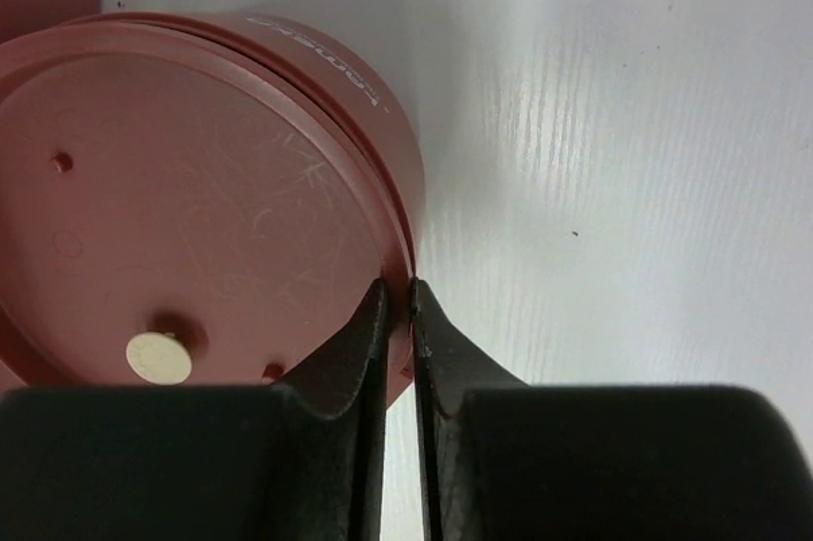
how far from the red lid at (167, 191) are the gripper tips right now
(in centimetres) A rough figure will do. 7
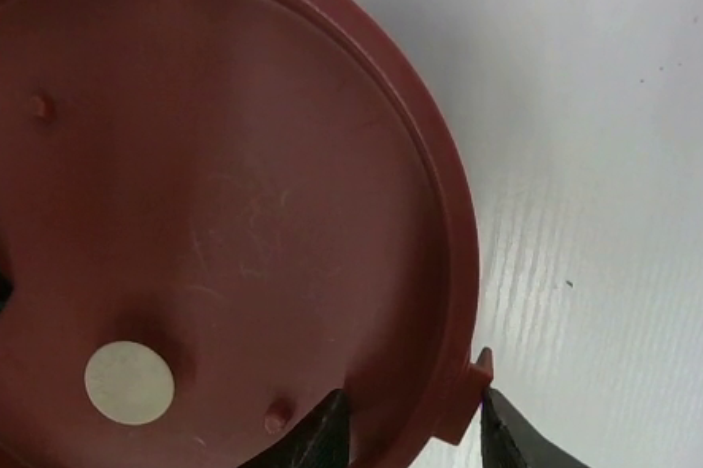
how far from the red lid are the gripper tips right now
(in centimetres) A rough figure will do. 7
